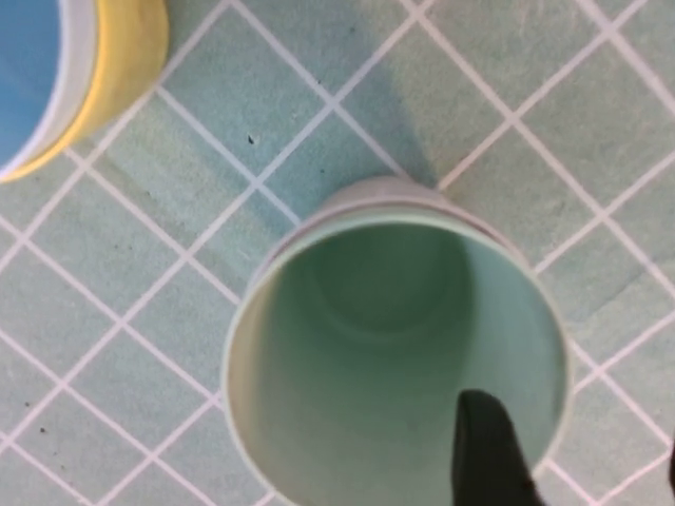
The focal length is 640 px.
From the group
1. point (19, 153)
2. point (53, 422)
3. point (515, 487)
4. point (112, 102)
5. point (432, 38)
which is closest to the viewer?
point (515, 487)

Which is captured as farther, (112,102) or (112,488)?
(112,488)

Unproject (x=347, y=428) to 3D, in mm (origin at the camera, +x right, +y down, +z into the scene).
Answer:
(5, 51, 195)

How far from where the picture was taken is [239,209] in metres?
0.24

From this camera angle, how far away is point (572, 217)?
0.25 metres

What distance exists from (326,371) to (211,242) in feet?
0.23

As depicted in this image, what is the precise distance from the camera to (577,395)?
27.2 centimetres

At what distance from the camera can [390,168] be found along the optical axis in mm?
240

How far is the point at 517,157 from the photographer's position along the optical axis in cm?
24.2

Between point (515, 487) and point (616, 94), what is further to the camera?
point (616, 94)

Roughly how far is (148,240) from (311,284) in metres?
0.07

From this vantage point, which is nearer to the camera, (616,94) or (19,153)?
(19,153)

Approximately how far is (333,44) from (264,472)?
148 mm

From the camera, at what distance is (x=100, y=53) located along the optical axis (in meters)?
0.14

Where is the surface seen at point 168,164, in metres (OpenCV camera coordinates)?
(-0.061, -0.036, 0.240)

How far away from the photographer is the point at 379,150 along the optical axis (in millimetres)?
238

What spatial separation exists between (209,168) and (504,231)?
0.12m

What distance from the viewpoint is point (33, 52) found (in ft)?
0.41

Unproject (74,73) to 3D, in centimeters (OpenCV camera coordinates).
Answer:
(-5.1, -3.7, 12.7)

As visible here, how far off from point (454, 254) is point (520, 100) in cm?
6.1

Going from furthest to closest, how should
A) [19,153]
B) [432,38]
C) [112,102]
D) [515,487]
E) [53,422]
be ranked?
1. [53,422]
2. [432,38]
3. [112,102]
4. [19,153]
5. [515,487]

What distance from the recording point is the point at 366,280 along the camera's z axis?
0.818 ft

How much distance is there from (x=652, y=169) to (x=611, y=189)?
0.02 metres
